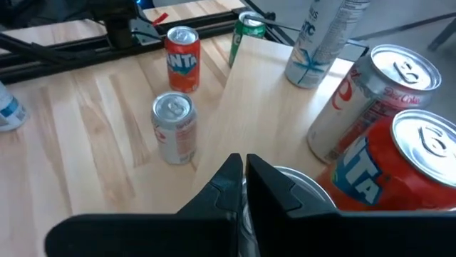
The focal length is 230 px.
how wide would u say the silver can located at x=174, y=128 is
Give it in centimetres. 5.8 cm
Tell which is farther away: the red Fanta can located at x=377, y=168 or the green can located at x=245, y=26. the green can
